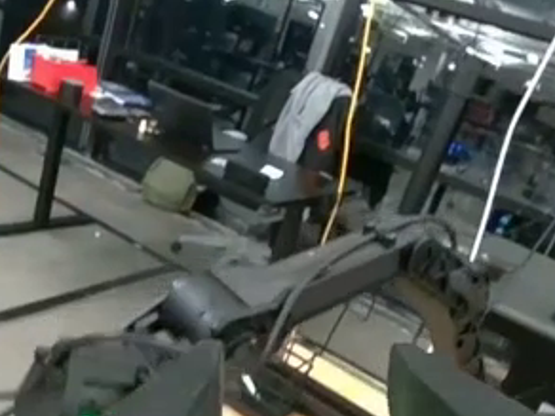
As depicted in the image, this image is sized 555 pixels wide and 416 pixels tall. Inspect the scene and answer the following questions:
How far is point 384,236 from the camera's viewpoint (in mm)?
506

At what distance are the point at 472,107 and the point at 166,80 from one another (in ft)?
10.90

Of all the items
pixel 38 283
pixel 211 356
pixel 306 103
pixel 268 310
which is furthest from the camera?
pixel 306 103

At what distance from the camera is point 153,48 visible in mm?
4409

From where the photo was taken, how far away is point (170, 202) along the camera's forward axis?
401.3 cm

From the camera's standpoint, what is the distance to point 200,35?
13.967 feet

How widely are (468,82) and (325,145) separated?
82.55 inches

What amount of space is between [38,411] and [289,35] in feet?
12.53

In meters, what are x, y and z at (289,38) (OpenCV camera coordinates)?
(0.069, -1.056, 3.985)

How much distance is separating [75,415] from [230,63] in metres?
3.99

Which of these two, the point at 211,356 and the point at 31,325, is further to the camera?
the point at 31,325

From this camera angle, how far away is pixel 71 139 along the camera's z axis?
4619 millimetres

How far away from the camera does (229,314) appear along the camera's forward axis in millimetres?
404

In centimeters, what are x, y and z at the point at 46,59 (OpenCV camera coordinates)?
(-100.2, -63.7, 266.5)

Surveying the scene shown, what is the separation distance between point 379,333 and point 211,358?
3.34m

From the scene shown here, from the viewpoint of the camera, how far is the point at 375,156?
376.0 centimetres

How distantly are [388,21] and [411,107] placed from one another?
505 mm

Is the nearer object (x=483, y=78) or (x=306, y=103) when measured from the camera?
(x=483, y=78)

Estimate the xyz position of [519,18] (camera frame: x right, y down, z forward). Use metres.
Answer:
(1.258, -0.984, 3.359)

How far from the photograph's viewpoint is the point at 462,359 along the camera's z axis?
0.62 m

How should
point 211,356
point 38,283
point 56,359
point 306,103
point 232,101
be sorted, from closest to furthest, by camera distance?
1. point 211,356
2. point 56,359
3. point 38,283
4. point 306,103
5. point 232,101

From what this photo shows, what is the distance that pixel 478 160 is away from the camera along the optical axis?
134.68 inches

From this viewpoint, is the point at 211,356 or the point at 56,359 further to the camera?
the point at 56,359
